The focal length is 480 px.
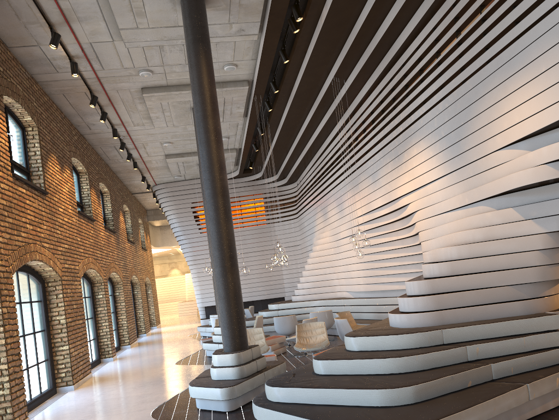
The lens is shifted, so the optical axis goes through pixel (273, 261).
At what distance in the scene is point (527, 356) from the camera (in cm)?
504

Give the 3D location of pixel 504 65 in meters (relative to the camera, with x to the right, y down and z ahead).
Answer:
(2.64, -2.25, 5.52)

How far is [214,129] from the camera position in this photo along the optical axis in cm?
709

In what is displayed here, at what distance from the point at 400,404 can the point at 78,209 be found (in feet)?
35.4

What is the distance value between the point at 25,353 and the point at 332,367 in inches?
229

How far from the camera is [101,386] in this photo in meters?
9.49

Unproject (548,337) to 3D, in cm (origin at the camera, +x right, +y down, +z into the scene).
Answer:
(296, 81, 518)

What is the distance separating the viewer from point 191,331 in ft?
63.5

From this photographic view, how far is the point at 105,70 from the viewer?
9.43 metres

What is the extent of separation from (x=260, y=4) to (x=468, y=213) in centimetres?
458

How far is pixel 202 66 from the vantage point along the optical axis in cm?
710

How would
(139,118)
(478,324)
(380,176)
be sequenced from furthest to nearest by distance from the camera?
(139,118) > (380,176) > (478,324)

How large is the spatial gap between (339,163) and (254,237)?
7483mm

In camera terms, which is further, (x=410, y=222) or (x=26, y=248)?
(x=410, y=222)

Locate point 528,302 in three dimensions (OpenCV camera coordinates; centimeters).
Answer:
(287, 46, 544)

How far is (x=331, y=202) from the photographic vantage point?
13.6 meters

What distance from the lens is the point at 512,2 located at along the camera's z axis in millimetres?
5256

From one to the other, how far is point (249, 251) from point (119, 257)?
18.1 feet

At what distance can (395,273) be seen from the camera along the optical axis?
35.1 feet

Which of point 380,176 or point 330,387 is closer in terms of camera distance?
point 330,387

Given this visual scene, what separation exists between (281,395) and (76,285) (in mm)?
7177

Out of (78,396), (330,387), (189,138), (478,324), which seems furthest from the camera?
(189,138)

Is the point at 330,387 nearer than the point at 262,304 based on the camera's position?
Yes
